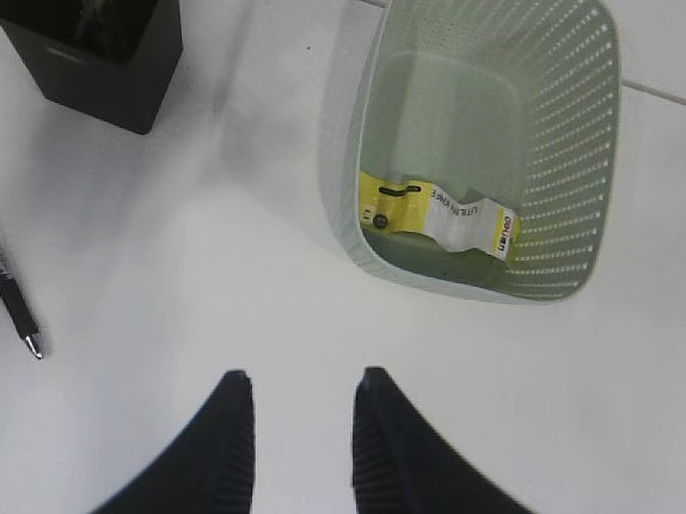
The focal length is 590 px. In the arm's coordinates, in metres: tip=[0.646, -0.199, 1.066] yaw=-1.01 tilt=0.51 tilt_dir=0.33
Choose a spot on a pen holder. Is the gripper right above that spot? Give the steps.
Pen holder: pixel (102, 57)
Where the gripper would land: (240, 326)
Gap right in the picture: about -0.076 m
Gap up in the picture: about 0.146 m
Picture right, in the arm's axes = (cos(yaw), sin(yaw)) = (cos(-1.01), sin(-1.01)) = (0.532, -0.847)
Picture up, in the arm's axes = (-sin(yaw), cos(yaw)) = (0.847, 0.532)
Move = gap right * picture right + gap up * picture up = -0.076 * (0.532, -0.847) + 0.146 * (0.847, 0.532) = (0.083, 0.142) m
New position = tip + move = (0.646, -0.199) + (0.083, 0.142) = (0.729, -0.057) m
Length of the move = sqrt(0.083^2 + 0.142^2) = 0.164 m
Lined up (within 0.02 m)? 0.164 >= 0.02, so no
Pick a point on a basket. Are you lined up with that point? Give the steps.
Basket: pixel (489, 97)
Where the gripper would land: (240, 326)
Gap right in the picture: about 0.190 m
Gap up in the picture: about 0.173 m
Picture right, in the arm's axes = (cos(yaw), sin(yaw)) = (cos(-1.01), sin(-1.01)) = (0.532, -0.847)
Picture up, in the arm's axes = (-sin(yaw), cos(yaw)) = (0.847, 0.532)
Move = gap right * picture right + gap up * picture up = 0.190 * (0.532, -0.847) + 0.173 * (0.847, 0.532) = (0.248, -0.069) m
New position = tip + move = (0.646, -0.199) + (0.248, -0.069) = (0.894, -0.268) m
Length of the move = sqrt(0.248^2 + (-0.069)^2) = 0.257 m
Lined up (within 0.02 m)? 0.257 >= 0.02, so no
